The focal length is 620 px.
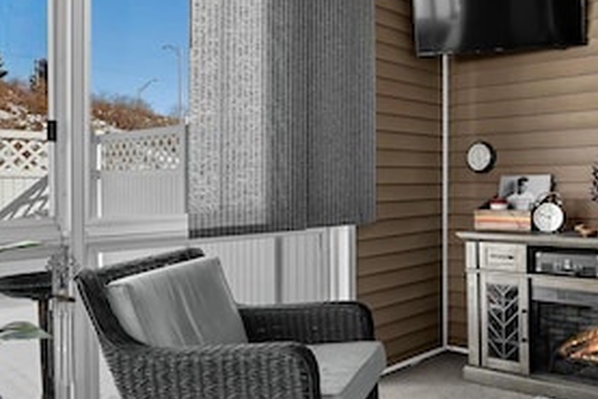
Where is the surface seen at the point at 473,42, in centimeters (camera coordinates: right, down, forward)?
(114, -103, 386)

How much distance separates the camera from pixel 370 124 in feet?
12.5

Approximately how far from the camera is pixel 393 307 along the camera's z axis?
4.09 m

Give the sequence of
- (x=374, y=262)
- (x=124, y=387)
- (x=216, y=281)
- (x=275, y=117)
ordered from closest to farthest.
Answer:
(x=124, y=387)
(x=216, y=281)
(x=275, y=117)
(x=374, y=262)

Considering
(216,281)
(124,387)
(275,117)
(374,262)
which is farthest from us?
(374,262)

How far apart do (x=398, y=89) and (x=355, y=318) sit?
75.5 inches

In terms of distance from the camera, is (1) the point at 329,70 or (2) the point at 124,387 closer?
(2) the point at 124,387

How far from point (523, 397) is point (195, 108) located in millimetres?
2341

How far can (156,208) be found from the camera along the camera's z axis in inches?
124

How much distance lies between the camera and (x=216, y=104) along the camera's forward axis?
311 cm

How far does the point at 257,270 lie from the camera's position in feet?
11.8

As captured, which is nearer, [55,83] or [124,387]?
[124,387]

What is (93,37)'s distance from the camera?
2.98m

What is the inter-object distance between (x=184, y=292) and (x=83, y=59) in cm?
111

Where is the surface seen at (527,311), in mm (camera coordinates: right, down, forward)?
(1336, 656, 3420)

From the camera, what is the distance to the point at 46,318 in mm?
2895

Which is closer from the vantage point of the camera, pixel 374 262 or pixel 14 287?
pixel 14 287

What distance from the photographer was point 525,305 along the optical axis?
3428mm

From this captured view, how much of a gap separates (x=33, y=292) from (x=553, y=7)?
3.16 m

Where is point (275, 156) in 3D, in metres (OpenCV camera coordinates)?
(-0.10, -0.23, 3.31)

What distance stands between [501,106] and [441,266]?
4.03 ft

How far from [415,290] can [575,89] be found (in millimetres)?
1722

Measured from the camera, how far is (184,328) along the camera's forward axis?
246cm
